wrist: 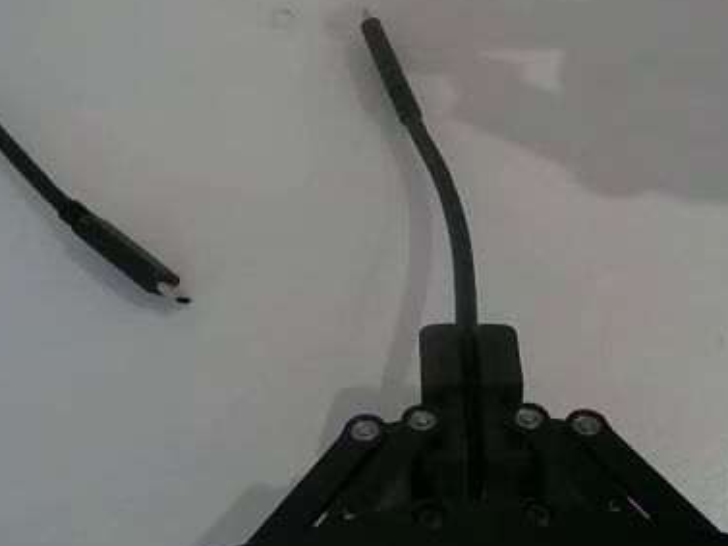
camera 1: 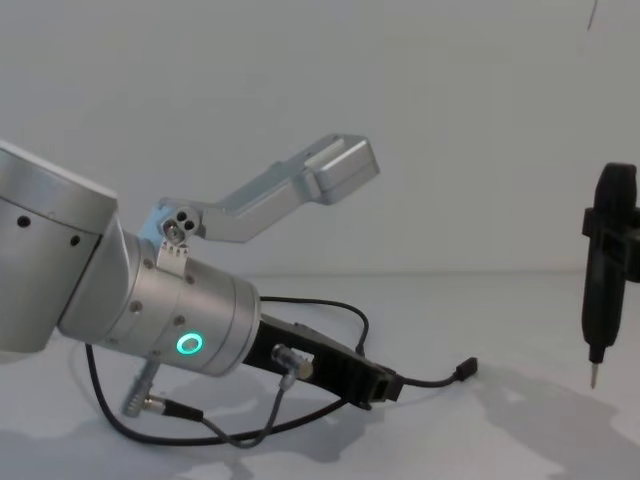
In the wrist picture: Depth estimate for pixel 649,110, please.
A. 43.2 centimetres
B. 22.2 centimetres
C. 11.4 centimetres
B
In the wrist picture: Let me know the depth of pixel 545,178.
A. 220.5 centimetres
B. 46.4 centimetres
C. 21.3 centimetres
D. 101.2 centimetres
C
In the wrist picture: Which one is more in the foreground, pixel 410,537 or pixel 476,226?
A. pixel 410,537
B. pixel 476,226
A
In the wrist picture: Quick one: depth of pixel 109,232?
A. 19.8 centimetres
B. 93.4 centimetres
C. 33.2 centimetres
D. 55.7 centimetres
A
